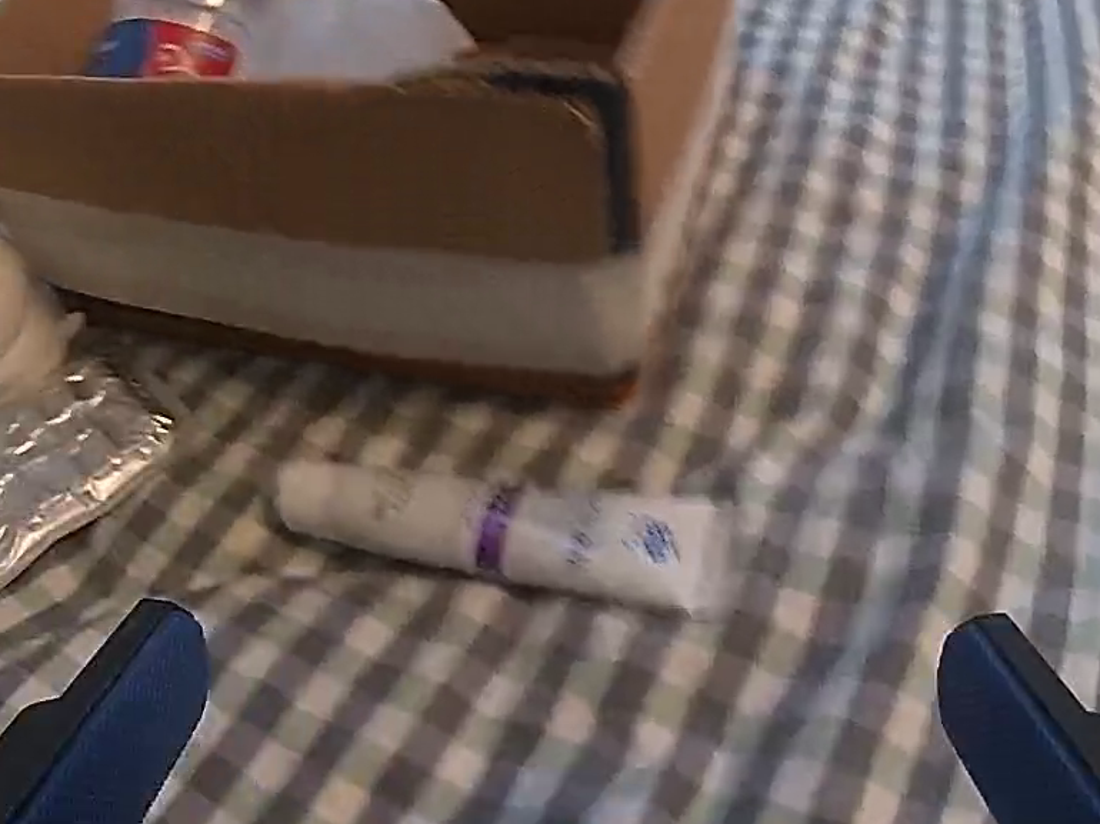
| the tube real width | 2.3 cm |
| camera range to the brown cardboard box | 18.6 cm |
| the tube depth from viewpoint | 20.2 cm |
